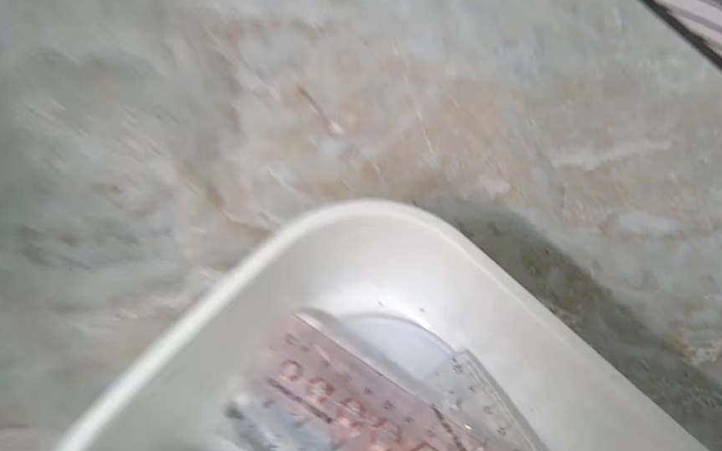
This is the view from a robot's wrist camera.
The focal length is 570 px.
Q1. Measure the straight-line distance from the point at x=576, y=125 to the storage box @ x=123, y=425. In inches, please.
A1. about 9.7 in

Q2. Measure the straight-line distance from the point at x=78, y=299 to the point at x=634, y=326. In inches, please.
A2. about 9.7 in

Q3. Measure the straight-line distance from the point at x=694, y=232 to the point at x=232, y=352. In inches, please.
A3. about 9.4 in

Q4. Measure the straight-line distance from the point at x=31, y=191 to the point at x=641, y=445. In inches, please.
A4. about 10.4 in

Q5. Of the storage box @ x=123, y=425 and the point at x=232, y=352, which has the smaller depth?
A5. the storage box @ x=123, y=425

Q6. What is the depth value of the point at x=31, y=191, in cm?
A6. about 26.7 cm

